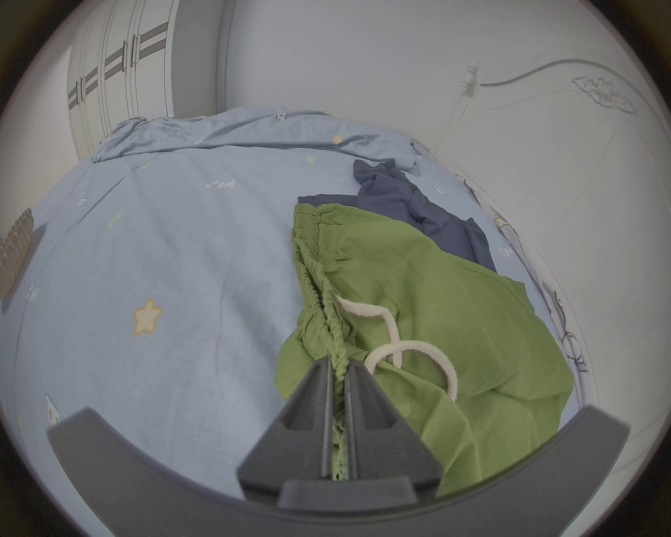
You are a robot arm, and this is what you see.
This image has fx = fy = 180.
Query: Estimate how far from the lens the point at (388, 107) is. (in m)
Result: 1.009 m
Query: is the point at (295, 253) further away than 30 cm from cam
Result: no
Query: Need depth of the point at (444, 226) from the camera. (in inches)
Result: 11.5 in
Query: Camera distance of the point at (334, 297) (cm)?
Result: 12.9 cm
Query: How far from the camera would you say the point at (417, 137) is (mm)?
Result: 1130 mm
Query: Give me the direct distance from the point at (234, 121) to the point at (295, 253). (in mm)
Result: 534 mm
